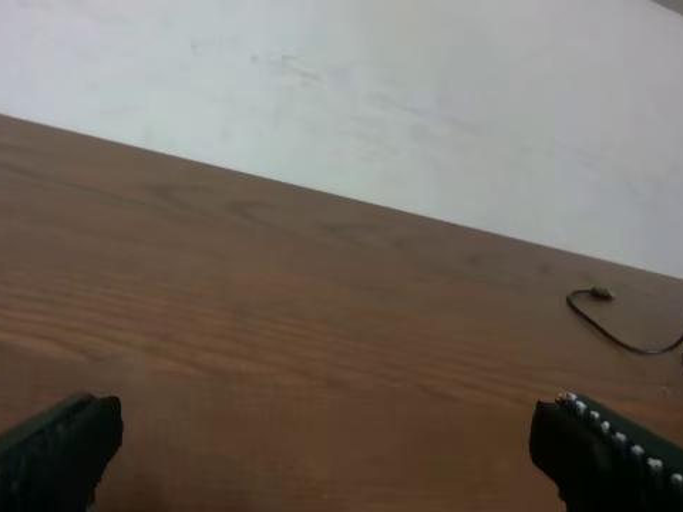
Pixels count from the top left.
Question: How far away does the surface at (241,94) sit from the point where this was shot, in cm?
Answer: 54.0 cm

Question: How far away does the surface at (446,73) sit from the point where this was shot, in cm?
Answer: 57.1 cm

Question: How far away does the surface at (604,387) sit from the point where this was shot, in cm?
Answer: 46.4 cm

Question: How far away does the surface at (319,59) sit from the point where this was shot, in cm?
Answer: 53.5 cm

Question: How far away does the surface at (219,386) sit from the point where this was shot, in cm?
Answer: 30.5 cm

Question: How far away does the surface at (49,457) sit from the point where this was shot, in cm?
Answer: 7.6 cm

